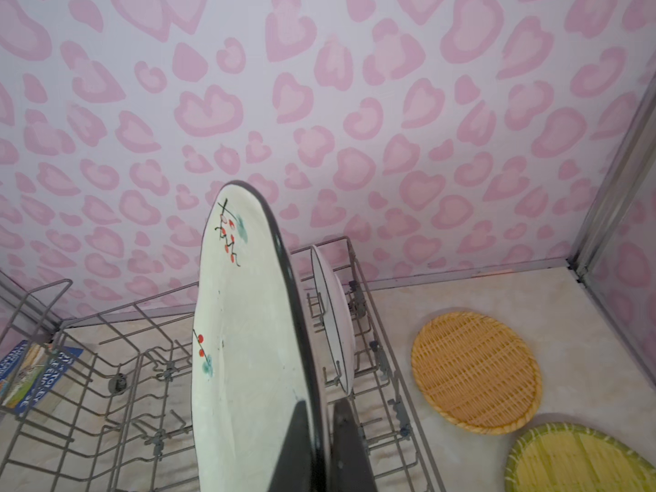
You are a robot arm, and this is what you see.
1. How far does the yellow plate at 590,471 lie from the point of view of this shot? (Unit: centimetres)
38 centimetres
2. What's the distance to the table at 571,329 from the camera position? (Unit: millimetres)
503 millimetres
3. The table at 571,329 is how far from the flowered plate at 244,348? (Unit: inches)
22 inches
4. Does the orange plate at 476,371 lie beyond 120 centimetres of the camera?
No
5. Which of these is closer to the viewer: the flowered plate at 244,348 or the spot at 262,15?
The flowered plate at 244,348
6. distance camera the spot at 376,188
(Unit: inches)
20 inches
